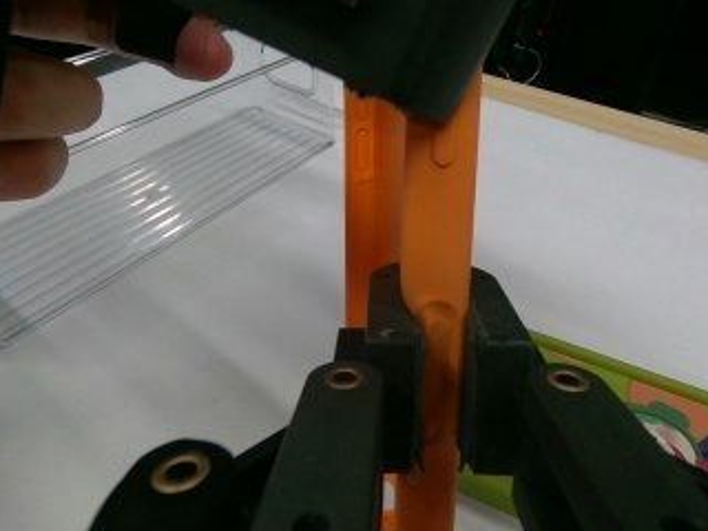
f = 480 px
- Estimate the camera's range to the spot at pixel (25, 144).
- 5.3 in
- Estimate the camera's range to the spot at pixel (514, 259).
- 10.3 in
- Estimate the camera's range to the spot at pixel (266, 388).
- 8.2 in
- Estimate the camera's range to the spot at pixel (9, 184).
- 5.3 in
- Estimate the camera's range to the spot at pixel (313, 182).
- 12.6 in
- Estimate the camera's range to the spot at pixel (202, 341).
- 9.0 in
